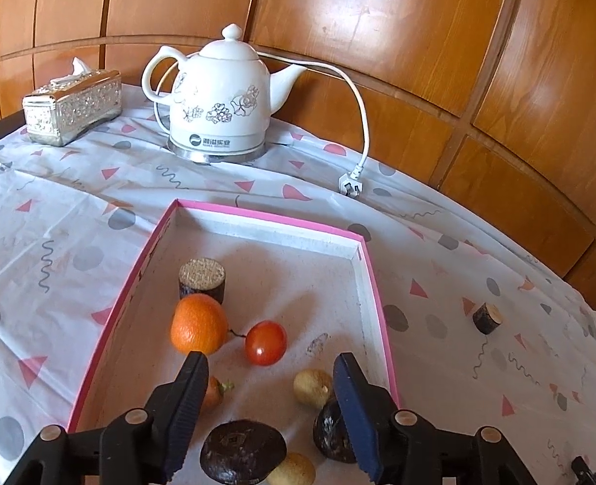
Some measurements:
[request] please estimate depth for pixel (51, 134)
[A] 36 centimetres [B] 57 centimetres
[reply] [A]
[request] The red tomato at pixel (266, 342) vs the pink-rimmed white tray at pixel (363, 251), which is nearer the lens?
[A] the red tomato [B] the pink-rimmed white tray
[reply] [A]
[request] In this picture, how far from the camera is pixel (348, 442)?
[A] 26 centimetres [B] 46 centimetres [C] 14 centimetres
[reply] [C]
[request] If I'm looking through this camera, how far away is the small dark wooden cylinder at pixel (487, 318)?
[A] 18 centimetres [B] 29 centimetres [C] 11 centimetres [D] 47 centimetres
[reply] [B]
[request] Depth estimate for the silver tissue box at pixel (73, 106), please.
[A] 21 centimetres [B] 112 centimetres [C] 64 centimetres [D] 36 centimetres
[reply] [D]
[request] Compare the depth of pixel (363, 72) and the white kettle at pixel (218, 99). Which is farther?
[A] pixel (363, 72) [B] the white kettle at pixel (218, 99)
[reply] [A]
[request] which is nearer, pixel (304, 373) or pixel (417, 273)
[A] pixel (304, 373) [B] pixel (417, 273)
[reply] [A]
